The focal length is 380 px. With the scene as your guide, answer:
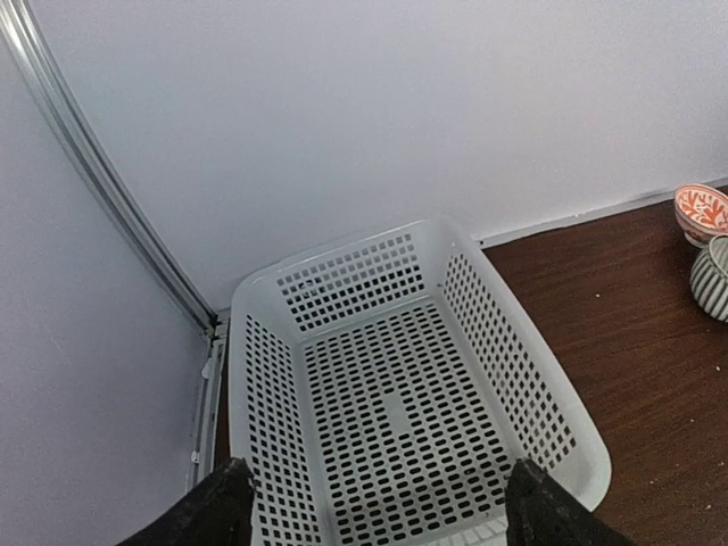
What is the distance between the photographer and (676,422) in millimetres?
285

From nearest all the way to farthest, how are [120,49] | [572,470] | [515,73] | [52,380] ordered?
[572,470], [52,380], [120,49], [515,73]

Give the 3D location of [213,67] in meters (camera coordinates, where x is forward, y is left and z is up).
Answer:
(0.342, 0.172, 0.233)

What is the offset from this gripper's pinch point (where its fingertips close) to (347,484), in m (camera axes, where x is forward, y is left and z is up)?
(0.246, 0.027, -0.142)

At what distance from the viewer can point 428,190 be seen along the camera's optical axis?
1.589 ft

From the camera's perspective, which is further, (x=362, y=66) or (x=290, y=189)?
(x=290, y=189)

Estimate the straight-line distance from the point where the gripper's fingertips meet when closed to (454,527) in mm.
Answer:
257

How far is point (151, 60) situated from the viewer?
0.320 meters

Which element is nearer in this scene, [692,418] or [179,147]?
[692,418]

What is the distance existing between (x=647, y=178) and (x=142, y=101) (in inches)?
28.54

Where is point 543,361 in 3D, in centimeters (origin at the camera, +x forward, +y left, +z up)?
(26.9, -13.0, -5.8)

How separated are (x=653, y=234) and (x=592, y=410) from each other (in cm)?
30.8

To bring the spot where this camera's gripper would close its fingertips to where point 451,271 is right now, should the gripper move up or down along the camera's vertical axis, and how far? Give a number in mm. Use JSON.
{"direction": "up", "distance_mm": 68}

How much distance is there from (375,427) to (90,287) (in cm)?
35.6

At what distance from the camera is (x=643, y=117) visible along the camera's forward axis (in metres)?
0.426

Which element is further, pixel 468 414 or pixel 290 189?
pixel 290 189

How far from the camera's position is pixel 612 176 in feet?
1.612

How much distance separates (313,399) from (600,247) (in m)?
0.429

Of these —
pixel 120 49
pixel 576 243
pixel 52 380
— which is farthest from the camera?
pixel 576 243

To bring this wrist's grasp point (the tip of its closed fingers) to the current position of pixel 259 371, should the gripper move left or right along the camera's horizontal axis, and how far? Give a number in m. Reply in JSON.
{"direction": "left", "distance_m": 0.117}

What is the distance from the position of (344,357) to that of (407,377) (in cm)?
8.2

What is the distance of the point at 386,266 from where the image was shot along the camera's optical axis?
448 mm

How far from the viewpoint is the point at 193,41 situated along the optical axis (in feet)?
1.042

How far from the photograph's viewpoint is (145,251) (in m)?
0.472

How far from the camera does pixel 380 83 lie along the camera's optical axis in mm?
384

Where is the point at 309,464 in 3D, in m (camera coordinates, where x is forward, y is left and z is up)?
(0.348, 0.063, -0.179)

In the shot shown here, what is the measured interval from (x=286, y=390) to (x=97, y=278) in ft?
0.859
